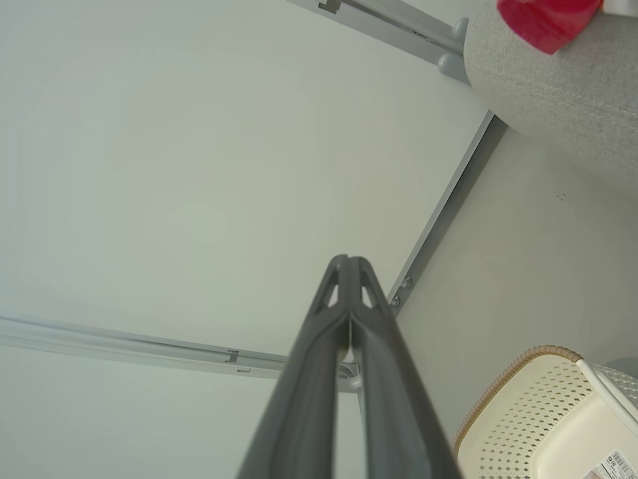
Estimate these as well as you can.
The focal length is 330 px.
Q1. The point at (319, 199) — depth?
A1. Around 82.4 cm

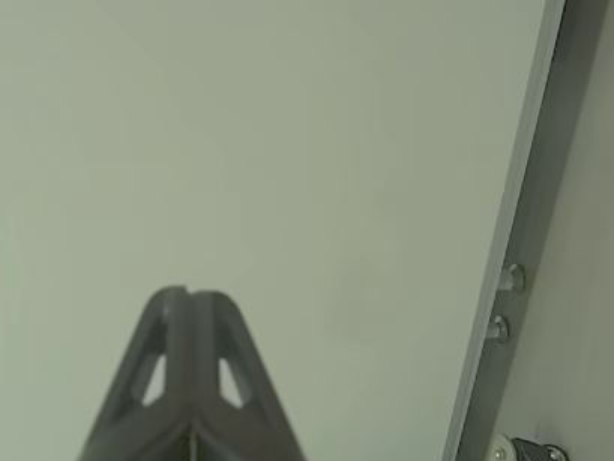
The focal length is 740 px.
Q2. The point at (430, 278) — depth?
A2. Around 95.4 cm

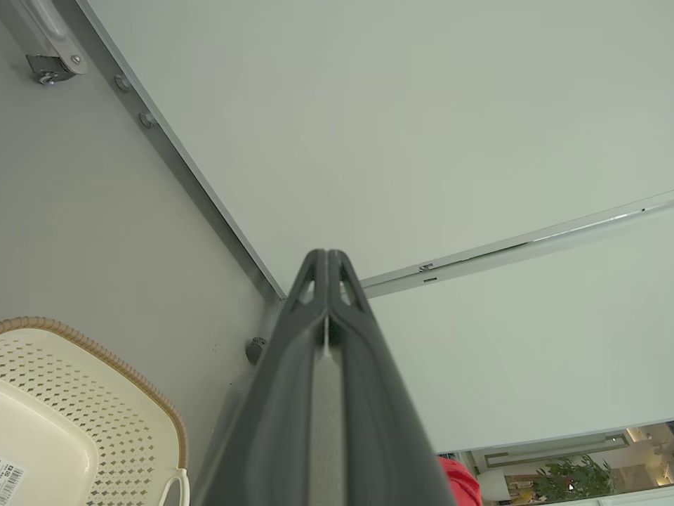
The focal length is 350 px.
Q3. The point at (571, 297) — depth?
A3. Around 96.2 cm

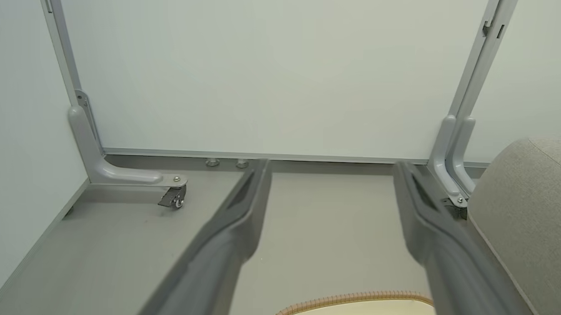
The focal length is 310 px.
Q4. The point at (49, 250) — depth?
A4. Around 71.9 cm

